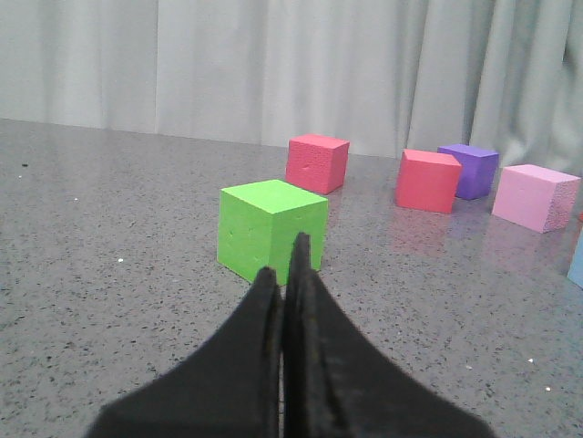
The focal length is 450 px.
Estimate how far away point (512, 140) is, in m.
0.801
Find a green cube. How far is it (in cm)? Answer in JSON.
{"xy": [264, 214], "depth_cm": 30.8}
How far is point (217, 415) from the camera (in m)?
0.056
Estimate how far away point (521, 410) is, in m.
0.238
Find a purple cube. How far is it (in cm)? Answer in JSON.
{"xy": [478, 161], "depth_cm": 57.4}
